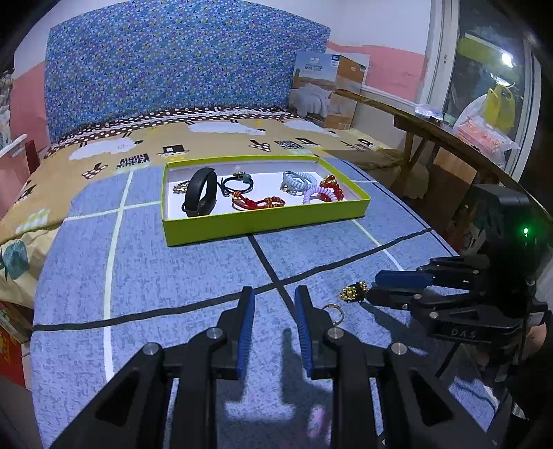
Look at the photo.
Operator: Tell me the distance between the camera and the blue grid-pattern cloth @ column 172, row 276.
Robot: about 17.7 cm
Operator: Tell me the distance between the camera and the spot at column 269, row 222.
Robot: about 23.6 cm
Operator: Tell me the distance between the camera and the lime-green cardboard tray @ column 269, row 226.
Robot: about 24.1 cm
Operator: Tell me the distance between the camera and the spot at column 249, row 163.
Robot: about 34.1 cm
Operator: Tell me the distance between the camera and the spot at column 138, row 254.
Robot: about 18.7 cm
